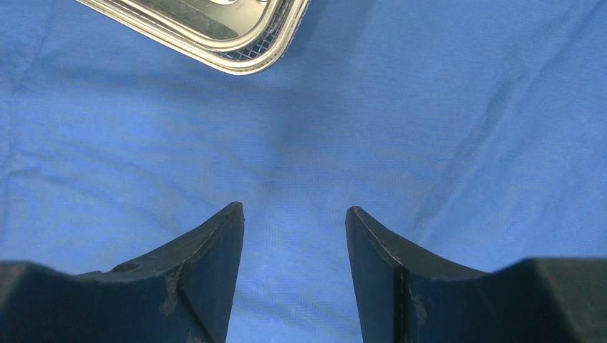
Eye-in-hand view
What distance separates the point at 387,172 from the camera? About 233 mm.
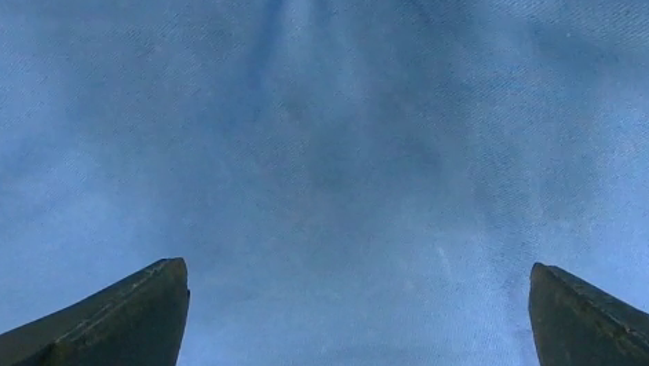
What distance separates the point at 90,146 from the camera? About 192 mm.
